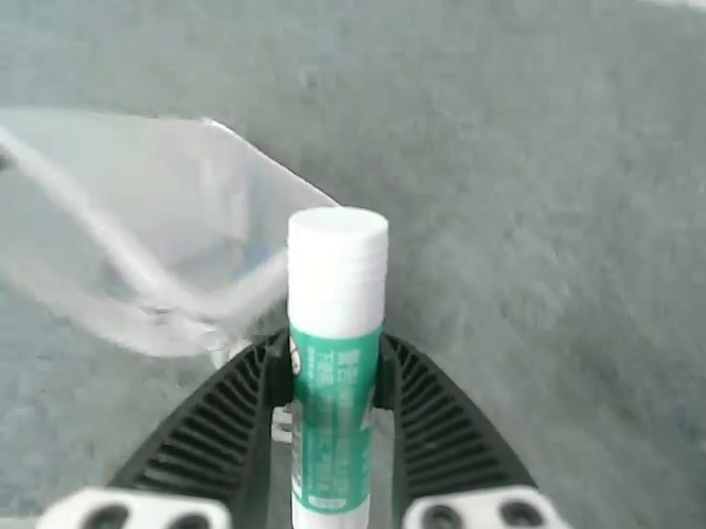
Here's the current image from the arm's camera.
1. What's the range from the camera to the glue stick seen at (333,332) in centimeters? Number only.
11.6
2. Am I right that pixel (483,75) is closer to the camera than pixel (335,368), or not?
No
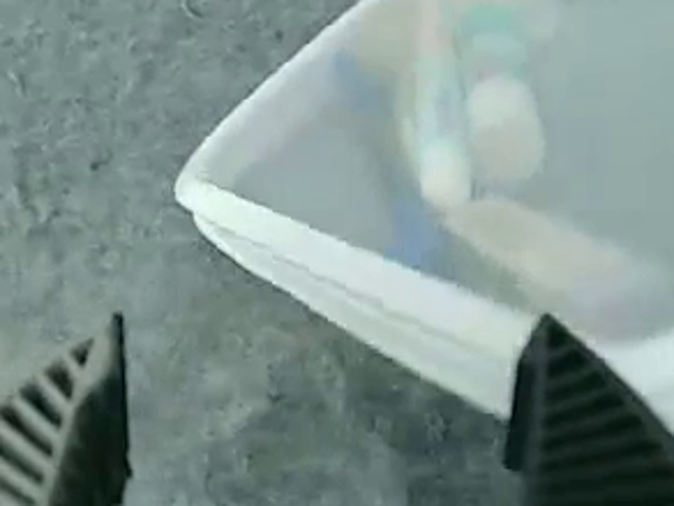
3. What's the range from the camera to pixel (107,144) in centimeters? Number only.
33.3
